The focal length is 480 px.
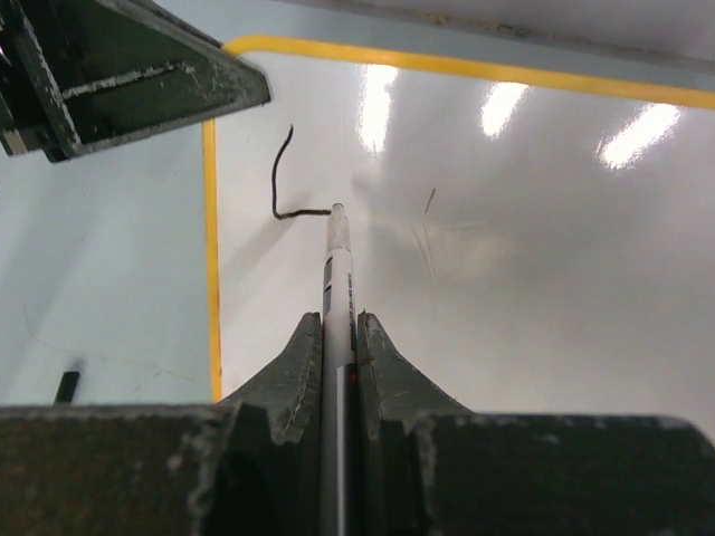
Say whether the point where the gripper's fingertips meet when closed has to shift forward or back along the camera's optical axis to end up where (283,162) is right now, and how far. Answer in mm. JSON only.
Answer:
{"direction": "forward", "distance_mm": 65}

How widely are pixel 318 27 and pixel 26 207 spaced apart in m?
0.34

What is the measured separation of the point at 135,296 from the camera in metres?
0.40

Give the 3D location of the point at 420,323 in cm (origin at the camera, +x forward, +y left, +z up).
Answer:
(23.8, -3.1, -2.7)

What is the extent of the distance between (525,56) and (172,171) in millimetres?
360

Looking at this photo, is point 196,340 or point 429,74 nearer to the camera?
point 429,74

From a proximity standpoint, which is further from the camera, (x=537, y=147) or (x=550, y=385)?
(x=550, y=385)

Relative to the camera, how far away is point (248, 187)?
22.1cm

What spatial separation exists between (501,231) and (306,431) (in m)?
0.16

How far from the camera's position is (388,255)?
225mm

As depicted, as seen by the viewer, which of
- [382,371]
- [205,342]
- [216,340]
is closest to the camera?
[382,371]

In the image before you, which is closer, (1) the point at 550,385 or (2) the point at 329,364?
(2) the point at 329,364

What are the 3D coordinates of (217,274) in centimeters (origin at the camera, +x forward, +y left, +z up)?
(24.4, 7.2, -0.3)

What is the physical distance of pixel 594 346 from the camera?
23.1 cm

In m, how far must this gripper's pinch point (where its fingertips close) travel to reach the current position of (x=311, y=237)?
0.09

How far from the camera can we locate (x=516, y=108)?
7.42 inches

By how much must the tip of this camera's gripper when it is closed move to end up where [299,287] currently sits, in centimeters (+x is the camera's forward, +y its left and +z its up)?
(9.0, 2.4, 0.8)

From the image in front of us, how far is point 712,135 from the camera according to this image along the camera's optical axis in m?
0.18

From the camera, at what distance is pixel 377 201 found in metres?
0.21

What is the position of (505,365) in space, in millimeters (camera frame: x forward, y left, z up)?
(242, -74, -49)

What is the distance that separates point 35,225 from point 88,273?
3.04 inches

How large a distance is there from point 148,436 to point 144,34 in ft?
0.63

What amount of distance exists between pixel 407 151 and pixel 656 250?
11.4 centimetres

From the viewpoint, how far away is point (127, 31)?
0.18m

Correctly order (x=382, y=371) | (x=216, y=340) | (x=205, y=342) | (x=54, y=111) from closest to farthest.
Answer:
(x=382, y=371)
(x=54, y=111)
(x=216, y=340)
(x=205, y=342)

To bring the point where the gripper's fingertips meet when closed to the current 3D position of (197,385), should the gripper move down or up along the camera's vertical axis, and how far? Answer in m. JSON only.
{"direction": "down", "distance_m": 0.074}

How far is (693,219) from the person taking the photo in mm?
199
